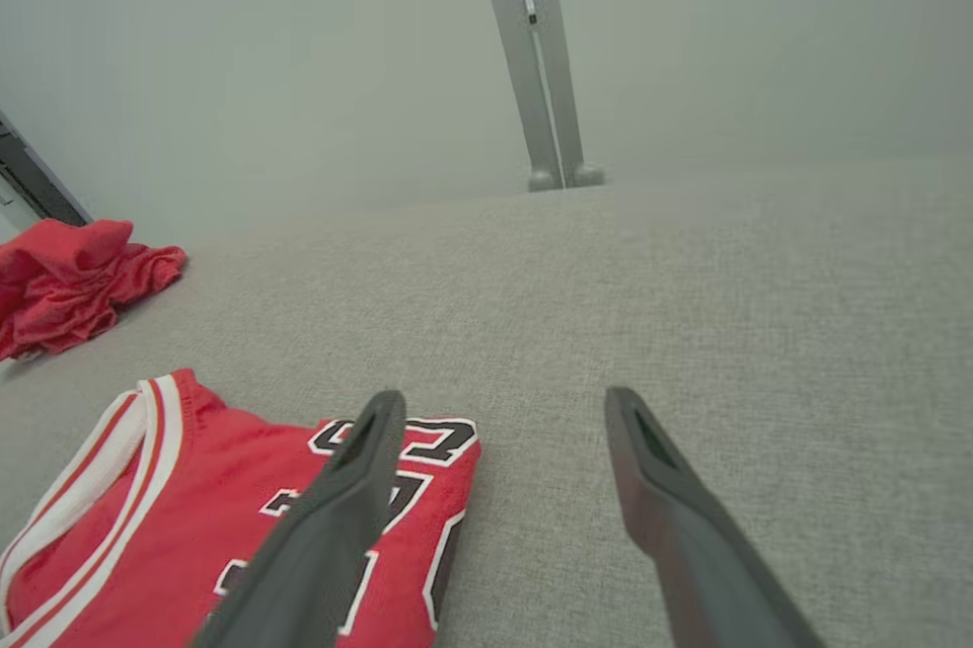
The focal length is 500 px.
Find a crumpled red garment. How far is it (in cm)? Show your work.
Position in the image: (55, 289)
Edge pixels: (33, 225), (88, 341)
Span in pixels = √((88 - 33)² + (341 - 225)²) = 128 px
True span ≈ 10.3 cm
Distance = focal length · true span / span in pixels = 500 · 10.3 / 128 = 40.2 cm
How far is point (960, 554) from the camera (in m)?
0.147
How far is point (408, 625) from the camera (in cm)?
16.0
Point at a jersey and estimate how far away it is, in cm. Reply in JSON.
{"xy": [171, 527], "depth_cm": 20.9}
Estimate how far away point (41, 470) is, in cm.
32.3
